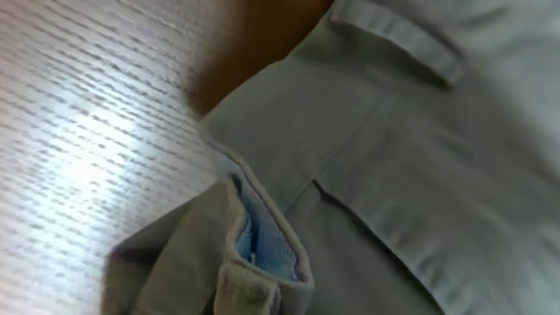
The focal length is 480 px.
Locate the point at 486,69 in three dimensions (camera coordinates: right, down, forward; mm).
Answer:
(77, -33, 181)

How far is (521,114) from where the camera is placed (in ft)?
0.62

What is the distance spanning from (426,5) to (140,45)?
4.02 inches

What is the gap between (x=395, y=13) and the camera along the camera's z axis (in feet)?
0.55

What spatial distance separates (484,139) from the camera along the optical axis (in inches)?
7.64

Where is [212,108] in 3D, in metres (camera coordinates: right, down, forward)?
(-0.026, -0.019, 0.178)

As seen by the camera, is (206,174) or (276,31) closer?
(276,31)

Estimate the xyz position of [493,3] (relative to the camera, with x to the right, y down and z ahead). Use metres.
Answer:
(0.076, -0.055, 0.171)

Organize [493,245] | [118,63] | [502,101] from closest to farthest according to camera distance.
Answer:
[118,63], [502,101], [493,245]

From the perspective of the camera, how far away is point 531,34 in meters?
0.18

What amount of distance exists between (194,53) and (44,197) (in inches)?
3.35

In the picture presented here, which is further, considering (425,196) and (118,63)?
(425,196)

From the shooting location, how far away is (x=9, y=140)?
173 millimetres

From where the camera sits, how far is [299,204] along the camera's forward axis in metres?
0.19

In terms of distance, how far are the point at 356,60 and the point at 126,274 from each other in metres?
0.13

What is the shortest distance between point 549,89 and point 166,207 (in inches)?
6.22

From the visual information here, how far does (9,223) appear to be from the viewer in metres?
0.19

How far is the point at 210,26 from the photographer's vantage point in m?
0.17

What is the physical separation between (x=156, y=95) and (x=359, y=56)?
0.08 m

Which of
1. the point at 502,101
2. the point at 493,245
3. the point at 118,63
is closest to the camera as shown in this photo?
the point at 118,63

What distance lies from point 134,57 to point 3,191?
7.8cm

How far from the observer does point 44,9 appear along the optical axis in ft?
0.51
